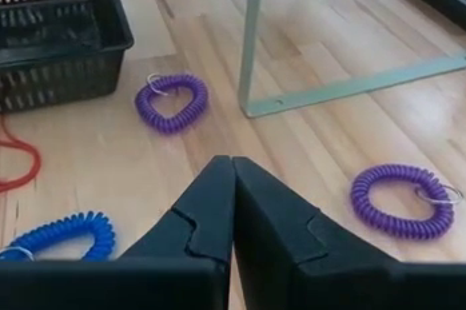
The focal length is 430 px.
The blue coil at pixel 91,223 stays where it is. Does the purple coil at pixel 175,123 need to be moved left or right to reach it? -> left
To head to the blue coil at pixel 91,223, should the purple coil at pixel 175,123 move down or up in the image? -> down
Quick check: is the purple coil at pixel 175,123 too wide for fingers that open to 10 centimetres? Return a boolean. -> false
